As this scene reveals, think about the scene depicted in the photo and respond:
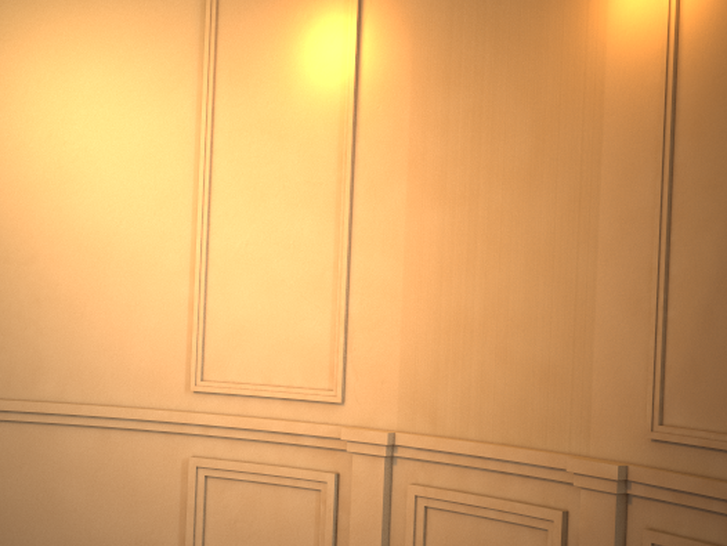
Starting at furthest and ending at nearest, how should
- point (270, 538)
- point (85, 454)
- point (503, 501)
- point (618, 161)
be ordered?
point (85, 454) > point (270, 538) > point (503, 501) > point (618, 161)

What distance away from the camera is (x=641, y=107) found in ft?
12.4

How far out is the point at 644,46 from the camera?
3.77m

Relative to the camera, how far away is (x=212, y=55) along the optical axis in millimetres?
4968

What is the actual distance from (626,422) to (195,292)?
1940 mm

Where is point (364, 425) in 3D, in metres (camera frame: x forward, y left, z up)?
(4.55, 0.00, -0.57)

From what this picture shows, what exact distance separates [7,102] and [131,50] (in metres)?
0.60

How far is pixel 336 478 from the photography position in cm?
459

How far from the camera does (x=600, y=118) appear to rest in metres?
3.90

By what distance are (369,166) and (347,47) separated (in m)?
0.47

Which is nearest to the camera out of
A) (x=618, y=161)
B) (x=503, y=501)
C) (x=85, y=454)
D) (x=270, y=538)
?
(x=618, y=161)

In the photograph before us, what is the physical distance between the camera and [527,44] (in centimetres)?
416

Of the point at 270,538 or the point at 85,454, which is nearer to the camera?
the point at 270,538

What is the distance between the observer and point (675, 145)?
3647 mm

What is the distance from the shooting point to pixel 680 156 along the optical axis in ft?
11.9

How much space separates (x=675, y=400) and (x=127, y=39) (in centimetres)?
278

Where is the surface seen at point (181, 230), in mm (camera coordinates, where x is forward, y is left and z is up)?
(5001, 745, 175)

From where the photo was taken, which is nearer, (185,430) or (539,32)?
(539,32)

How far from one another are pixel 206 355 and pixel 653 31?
2.18m

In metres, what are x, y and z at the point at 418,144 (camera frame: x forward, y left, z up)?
(4.47, -0.20, 0.46)

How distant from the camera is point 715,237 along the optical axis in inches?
137

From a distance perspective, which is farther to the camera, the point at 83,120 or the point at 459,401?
the point at 83,120

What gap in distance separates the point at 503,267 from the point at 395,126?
2.37 ft
